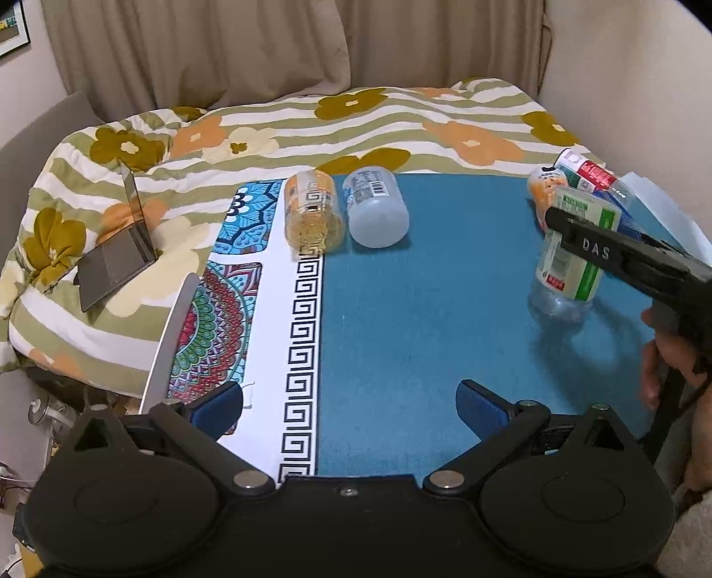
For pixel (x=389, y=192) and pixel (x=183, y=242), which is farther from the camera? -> pixel (x=183, y=242)
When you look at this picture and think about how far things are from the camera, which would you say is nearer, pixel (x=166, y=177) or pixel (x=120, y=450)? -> pixel (x=120, y=450)
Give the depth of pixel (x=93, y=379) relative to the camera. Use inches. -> 22.8
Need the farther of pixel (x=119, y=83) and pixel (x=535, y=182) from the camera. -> pixel (x=119, y=83)
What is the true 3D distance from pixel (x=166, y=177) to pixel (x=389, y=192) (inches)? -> 34.2
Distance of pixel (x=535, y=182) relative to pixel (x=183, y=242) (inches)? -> 25.9
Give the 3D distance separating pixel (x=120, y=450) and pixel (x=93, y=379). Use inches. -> 29.3
